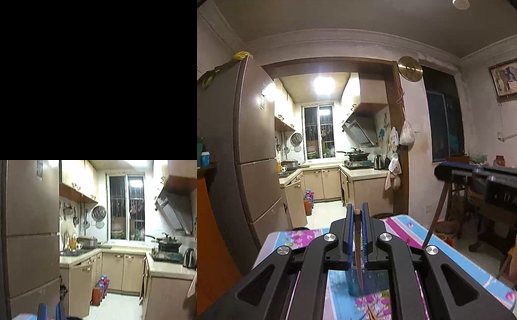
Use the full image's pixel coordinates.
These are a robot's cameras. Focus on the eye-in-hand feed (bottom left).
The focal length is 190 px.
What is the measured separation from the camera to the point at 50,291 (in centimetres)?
128.6

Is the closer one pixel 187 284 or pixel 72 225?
pixel 187 284

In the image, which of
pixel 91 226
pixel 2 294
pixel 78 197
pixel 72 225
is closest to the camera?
pixel 2 294

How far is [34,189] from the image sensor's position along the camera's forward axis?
108.7 centimetres

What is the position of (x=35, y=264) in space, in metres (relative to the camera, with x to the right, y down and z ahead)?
(-0.400, 0.157, 1.116)

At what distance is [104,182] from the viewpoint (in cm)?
364.7

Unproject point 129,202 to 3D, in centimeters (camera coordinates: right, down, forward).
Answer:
(65.0, -74.8, 367.7)

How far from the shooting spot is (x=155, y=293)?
1633 mm

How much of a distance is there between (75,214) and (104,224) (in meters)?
0.632

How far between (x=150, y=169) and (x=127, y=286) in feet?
7.454

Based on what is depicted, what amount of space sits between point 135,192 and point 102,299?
2.163m

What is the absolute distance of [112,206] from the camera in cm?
373.6

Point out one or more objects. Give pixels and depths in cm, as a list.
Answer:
- tall fridge [8,234]: 89.2 cm

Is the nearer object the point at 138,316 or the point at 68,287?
the point at 68,287

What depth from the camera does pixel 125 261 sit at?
3156 mm

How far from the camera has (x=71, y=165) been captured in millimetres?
2297

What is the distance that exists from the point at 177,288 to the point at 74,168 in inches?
75.77

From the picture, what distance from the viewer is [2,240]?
891 mm
